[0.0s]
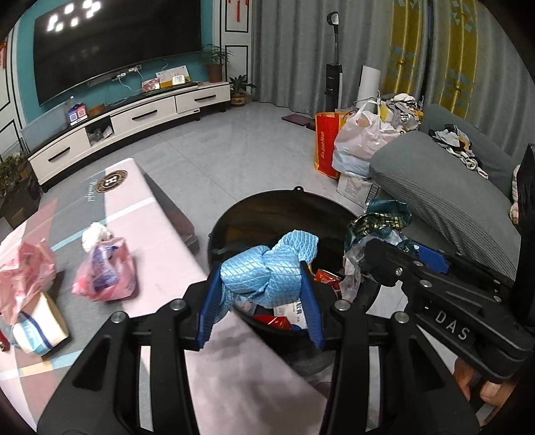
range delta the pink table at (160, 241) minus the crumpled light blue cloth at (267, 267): 14.4 centimetres
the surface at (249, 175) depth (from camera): 110.4 centimetres
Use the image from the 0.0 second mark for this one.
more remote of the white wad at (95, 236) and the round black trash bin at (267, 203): The round black trash bin
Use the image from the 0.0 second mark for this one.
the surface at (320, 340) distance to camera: 6.2 centimetres
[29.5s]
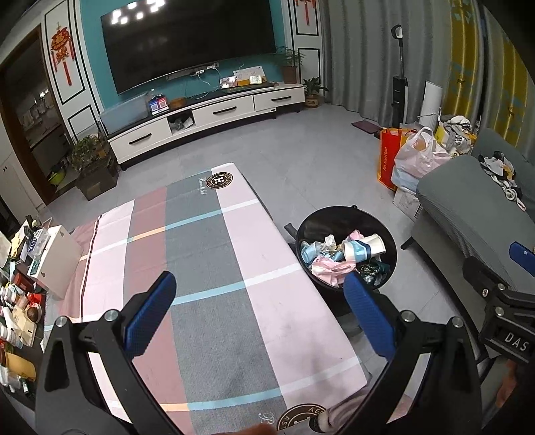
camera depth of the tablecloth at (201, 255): 41.8 centimetres
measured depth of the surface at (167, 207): 53.9 centimetres
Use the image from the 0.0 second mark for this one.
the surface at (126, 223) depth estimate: 27.0 centimetres
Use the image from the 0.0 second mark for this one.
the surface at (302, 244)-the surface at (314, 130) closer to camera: The surface at (302, 244)
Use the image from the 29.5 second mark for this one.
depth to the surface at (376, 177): 117.2 centimetres
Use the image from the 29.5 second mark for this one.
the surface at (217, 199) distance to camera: 53.7 centimetres
